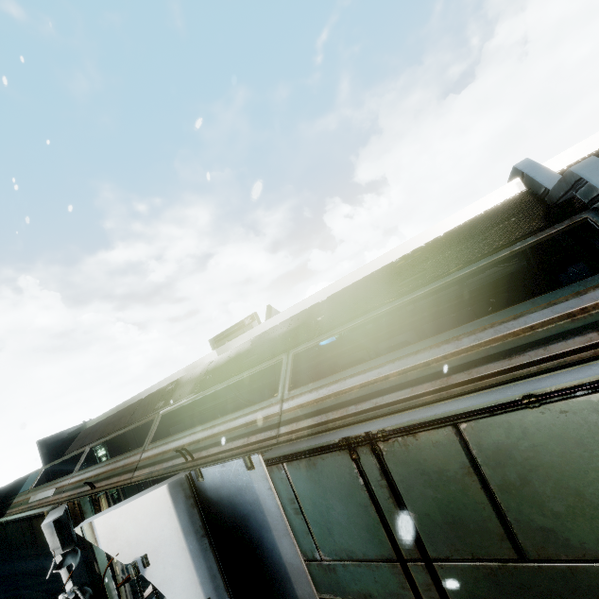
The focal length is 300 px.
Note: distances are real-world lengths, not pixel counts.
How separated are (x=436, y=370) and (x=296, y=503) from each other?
1933 millimetres

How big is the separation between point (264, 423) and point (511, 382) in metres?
2.75

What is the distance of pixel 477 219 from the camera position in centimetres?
443

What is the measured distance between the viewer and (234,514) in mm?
3771

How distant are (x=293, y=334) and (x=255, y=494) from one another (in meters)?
2.76

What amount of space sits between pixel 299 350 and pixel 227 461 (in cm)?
165

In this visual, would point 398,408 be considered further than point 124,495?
No

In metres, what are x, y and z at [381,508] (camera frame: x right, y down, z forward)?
(0.70, 1.80, 2.58)

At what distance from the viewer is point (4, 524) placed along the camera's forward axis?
861 cm

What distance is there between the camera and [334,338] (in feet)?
36.0

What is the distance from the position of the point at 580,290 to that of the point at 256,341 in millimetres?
5604

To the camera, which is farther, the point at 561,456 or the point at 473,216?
the point at 473,216

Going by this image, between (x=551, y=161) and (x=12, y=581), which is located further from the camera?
(x=12, y=581)

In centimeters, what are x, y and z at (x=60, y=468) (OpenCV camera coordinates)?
(-1006, 713, 1273)

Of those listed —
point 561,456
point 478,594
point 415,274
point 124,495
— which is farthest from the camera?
point 124,495

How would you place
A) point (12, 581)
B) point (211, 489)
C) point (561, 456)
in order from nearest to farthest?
point (561, 456)
point (211, 489)
point (12, 581)

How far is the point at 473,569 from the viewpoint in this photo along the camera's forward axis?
7.36 ft

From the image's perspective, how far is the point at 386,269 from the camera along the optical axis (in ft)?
16.9

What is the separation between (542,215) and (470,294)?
5139 millimetres

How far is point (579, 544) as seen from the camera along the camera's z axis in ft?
6.27

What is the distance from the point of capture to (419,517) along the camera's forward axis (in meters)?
2.42

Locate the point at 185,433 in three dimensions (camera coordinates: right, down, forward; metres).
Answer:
(-1.88, 2.22, 5.00)

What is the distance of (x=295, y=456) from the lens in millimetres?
3013
